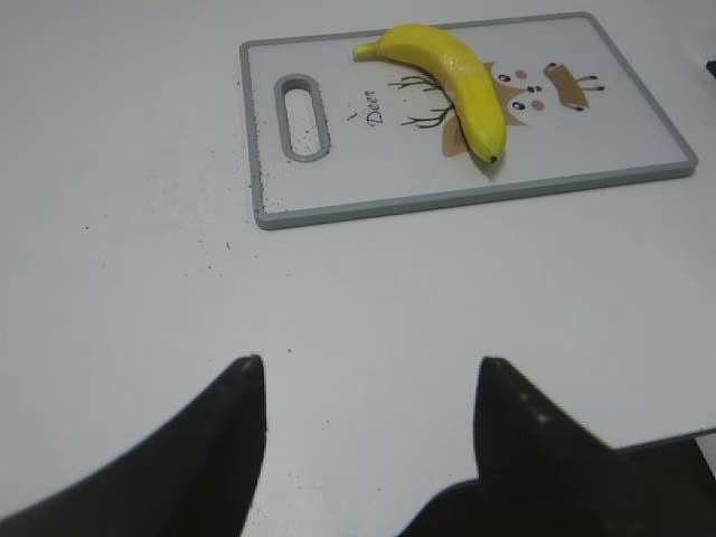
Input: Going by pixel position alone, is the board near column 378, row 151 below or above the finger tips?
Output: above
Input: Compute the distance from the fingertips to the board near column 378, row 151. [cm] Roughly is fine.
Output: 36cm
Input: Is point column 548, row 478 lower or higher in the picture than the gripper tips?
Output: lower
